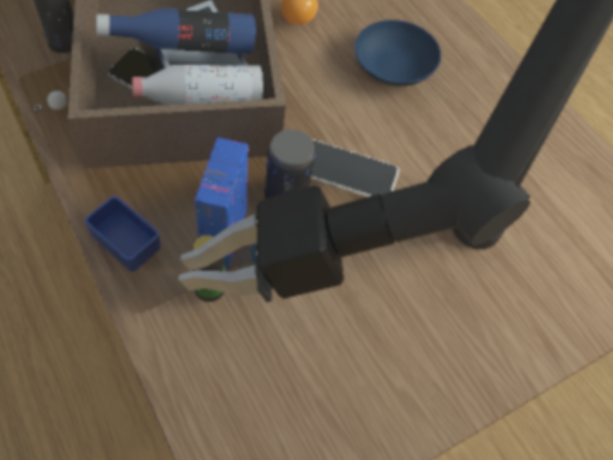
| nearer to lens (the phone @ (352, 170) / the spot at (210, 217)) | spot at (210, 217) |
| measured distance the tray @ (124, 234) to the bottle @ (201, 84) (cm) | 23.9 |
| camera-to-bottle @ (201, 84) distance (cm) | 92.1 |
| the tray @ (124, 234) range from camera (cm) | 92.7 |
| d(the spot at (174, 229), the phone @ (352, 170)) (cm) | 28.3 |
